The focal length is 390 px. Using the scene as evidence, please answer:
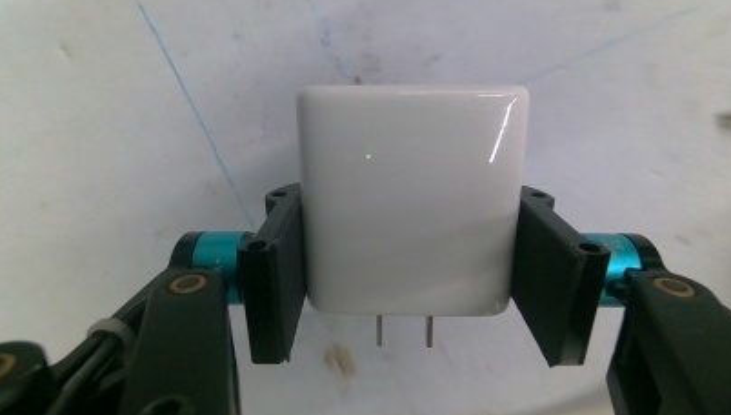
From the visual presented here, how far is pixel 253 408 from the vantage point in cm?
16.9

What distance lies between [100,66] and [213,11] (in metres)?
0.046

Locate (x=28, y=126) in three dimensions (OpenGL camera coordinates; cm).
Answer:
(-12.6, 3.0, -14.6)

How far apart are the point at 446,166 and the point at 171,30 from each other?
0.111m

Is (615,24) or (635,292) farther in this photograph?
(615,24)

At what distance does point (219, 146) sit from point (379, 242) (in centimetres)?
8.4

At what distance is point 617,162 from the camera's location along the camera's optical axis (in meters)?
0.139

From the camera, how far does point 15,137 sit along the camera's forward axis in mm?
147

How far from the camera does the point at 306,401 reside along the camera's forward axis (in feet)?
0.546

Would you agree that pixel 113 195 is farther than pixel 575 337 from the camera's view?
Yes

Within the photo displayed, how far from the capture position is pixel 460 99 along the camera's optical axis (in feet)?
0.267

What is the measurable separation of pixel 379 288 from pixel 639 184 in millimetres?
110

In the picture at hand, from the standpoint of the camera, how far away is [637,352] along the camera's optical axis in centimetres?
6.8

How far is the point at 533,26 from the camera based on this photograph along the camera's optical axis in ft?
0.426

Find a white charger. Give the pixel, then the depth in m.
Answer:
[408,210], 0.087 m

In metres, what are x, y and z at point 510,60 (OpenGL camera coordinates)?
(0.049, 0.050, -0.132)

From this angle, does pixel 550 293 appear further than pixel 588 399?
No

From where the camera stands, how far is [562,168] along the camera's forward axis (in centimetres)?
14.0
